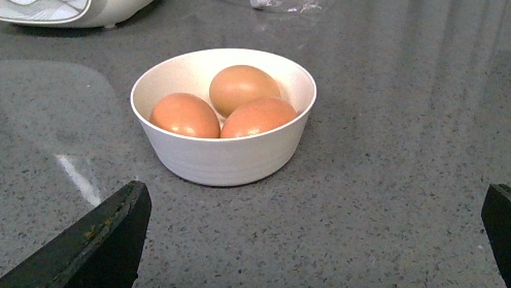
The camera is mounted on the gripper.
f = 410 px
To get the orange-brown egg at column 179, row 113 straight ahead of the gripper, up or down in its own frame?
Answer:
down
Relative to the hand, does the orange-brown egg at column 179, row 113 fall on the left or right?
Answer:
left
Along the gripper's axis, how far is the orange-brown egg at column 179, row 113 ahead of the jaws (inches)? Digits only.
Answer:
5.3
